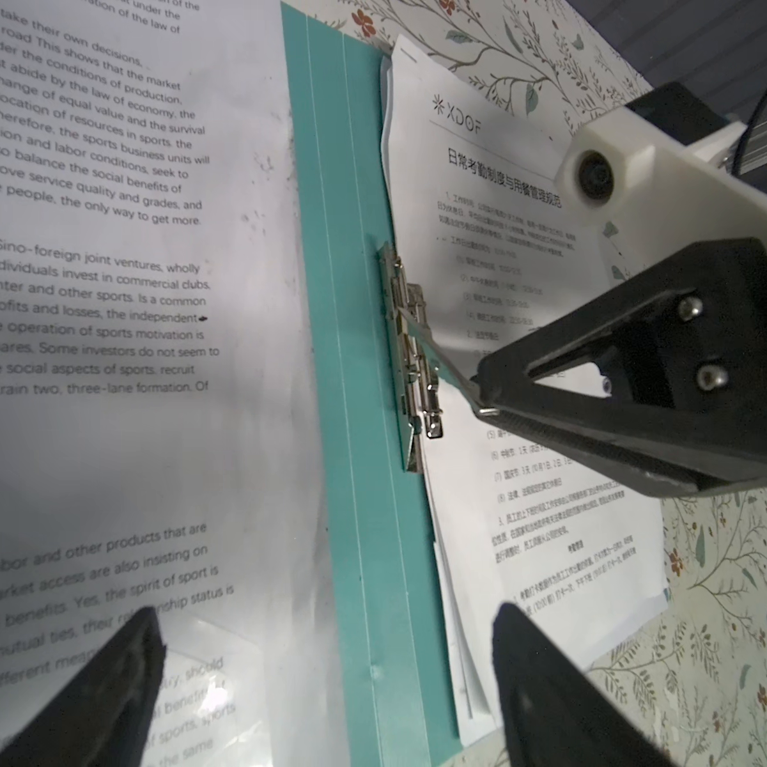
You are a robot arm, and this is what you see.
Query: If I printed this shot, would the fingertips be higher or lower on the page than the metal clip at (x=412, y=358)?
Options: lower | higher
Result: lower
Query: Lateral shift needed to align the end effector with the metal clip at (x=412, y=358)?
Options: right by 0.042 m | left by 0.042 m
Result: right by 0.042 m
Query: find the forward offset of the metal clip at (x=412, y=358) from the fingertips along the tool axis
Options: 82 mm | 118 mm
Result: 118 mm
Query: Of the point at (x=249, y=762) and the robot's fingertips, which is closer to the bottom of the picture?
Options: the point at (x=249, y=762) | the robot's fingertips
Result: the point at (x=249, y=762)
